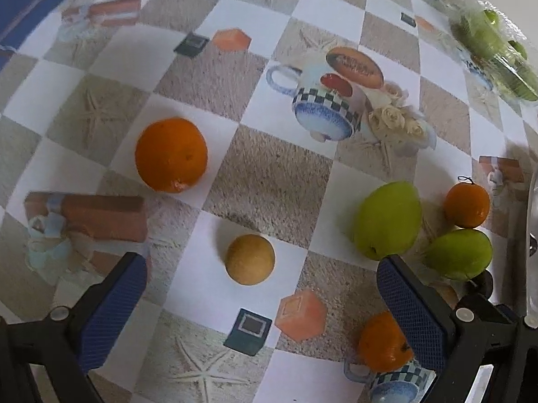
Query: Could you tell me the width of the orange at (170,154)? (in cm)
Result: Roughly 3.8 cm.
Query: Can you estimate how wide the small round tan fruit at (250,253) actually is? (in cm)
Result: Roughly 2.5 cm.
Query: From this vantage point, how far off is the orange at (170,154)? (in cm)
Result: Roughly 13.0 cm.
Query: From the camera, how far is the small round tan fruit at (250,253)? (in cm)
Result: Roughly 13.2 cm.
